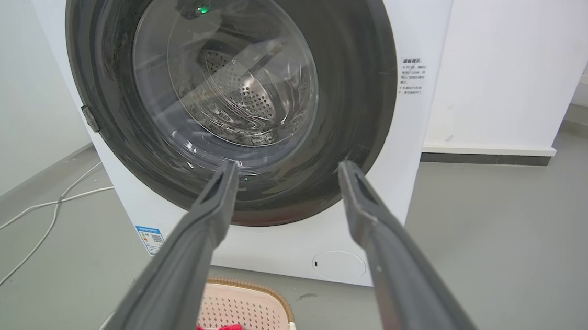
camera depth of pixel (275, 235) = 56.9 cm
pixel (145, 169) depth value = 48.1 cm
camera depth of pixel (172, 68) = 42.9 cm
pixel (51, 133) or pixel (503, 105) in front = Pixel (503, 105)
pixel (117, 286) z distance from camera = 67.3 cm
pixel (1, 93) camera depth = 87.6 cm
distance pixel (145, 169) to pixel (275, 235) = 29.8 cm
